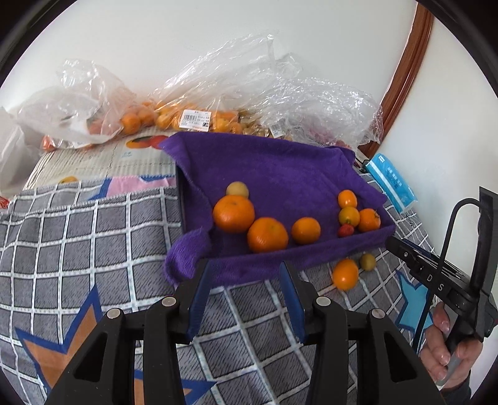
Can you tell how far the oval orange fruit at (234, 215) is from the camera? It's roughly 18.1 cm from the lens.
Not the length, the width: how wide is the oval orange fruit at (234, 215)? Somewhere near 4.2 cm.
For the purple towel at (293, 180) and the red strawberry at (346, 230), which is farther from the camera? The more distant is the purple towel.
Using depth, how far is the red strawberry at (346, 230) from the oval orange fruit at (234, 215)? Looks like 15.3 cm.
